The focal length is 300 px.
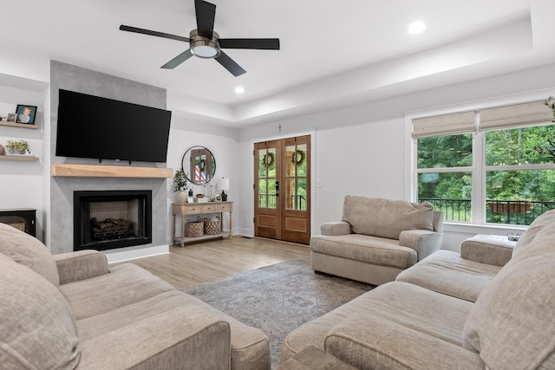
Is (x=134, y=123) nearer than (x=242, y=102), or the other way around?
(x=134, y=123)

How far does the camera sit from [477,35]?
3129mm

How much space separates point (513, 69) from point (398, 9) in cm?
173

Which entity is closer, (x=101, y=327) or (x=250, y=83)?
(x=101, y=327)

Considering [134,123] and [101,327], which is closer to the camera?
[101,327]

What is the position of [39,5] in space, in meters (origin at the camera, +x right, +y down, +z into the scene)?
(-2.06, -1.55, 2.62)

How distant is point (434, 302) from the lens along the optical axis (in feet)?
5.05

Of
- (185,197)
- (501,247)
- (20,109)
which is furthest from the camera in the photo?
(185,197)

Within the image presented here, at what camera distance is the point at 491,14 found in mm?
2756

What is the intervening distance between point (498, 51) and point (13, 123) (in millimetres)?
5592

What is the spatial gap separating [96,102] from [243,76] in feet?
6.44

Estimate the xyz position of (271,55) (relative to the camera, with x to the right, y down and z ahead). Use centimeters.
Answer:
(-7, -155, 363)

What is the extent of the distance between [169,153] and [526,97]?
5194 millimetres

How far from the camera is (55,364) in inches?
29.0

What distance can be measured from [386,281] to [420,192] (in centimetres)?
180

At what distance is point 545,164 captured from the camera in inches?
134

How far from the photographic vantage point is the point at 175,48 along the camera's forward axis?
342 centimetres

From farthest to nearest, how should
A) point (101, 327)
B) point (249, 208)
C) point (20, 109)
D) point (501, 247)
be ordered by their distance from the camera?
point (249, 208)
point (20, 109)
point (501, 247)
point (101, 327)

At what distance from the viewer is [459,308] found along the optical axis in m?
1.48

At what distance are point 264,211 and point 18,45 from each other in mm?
4354

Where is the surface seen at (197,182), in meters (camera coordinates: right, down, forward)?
(-1.55, -0.05, 5.86)

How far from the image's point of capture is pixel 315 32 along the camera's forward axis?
309cm

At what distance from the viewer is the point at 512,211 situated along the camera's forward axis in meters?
3.60
